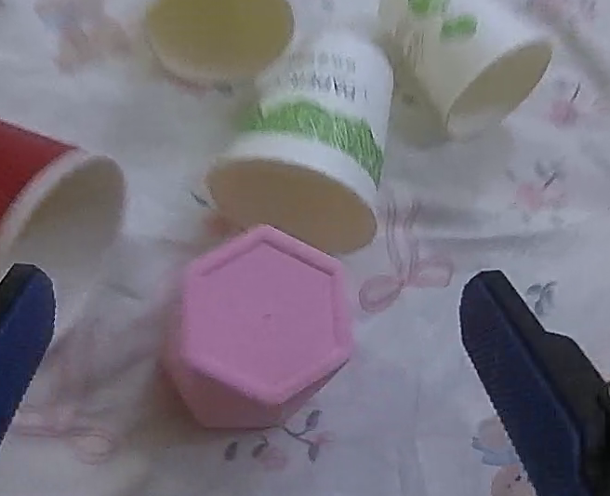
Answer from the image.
[request] Can you tell how far point (418, 39) is from the camera? I need it in cm. Answer in JSON.
[reply] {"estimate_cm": 26.8}
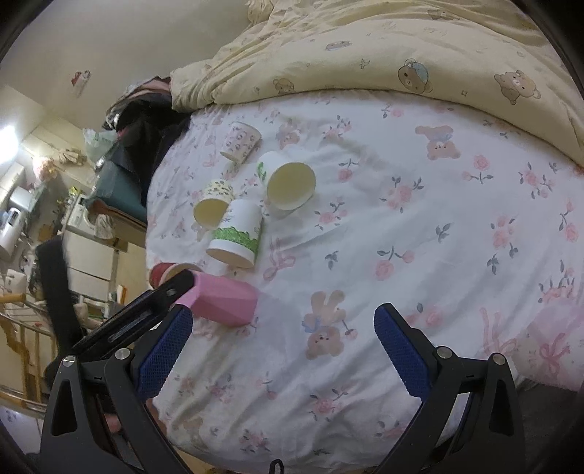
[request] Can you tell how far point (267, 282) is from the camera? I need it in cm. Answer in JSON.
[reply] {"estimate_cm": 29.3}
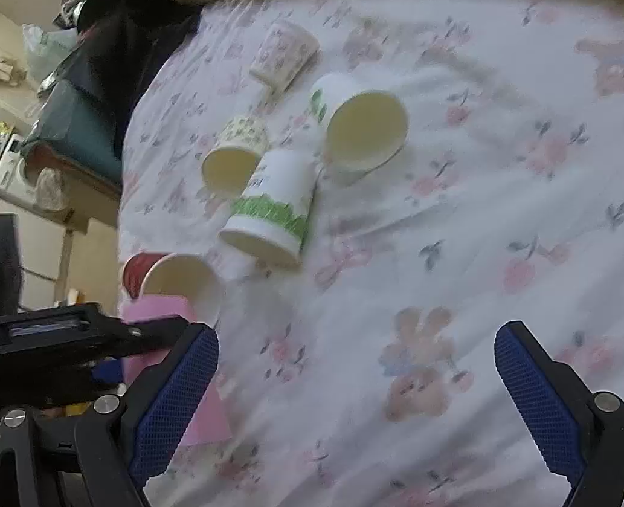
[request] Can you tell how far point (214, 38) is from the camera? I need it in cm. Answer in JSON.
[reply] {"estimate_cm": 62.5}
